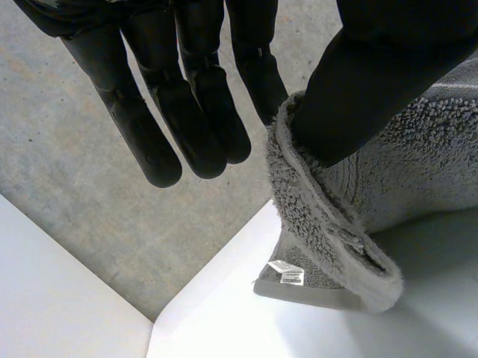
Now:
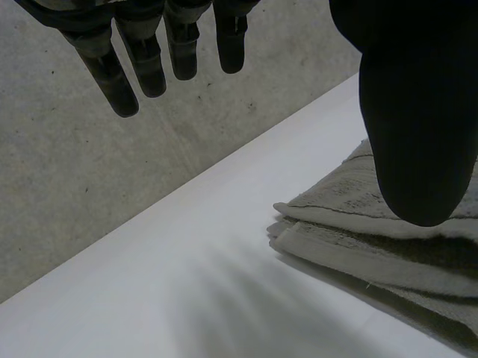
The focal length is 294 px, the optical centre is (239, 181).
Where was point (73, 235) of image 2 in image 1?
[226, 222]
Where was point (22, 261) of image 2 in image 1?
[195, 248]
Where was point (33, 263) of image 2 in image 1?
[202, 249]
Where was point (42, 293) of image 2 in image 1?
[218, 269]
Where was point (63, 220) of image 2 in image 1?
[216, 211]
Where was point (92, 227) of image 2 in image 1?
[239, 213]
